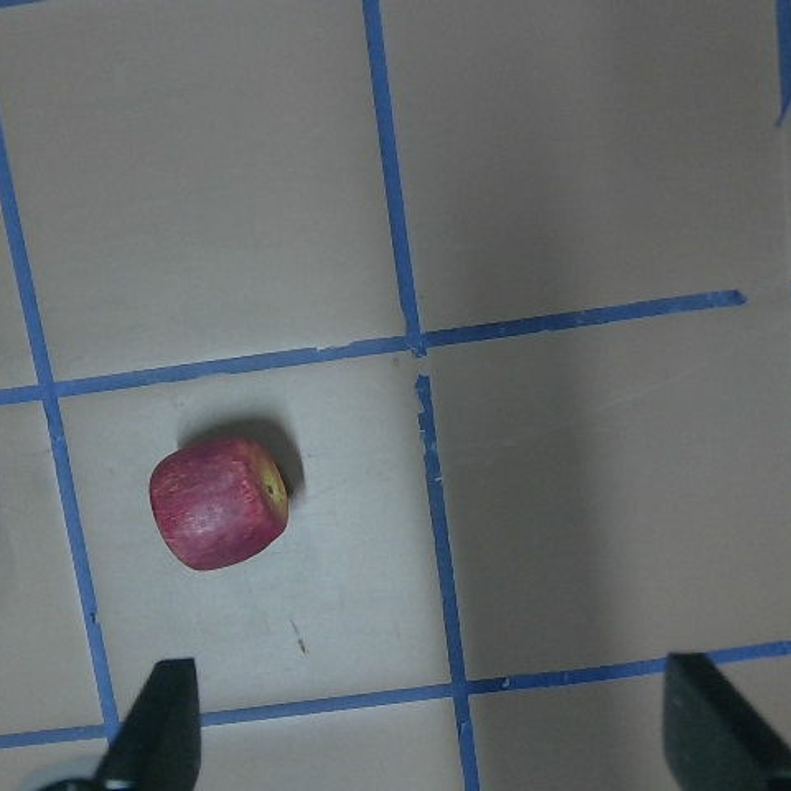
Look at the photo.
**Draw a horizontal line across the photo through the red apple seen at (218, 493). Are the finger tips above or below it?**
The finger tips appear below the red apple seen at (218, 493) in the photo.

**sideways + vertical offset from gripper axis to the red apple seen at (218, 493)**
You'd move 99 mm left and 28 mm down.

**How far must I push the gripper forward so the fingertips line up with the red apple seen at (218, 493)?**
273 mm in the pointing direction.

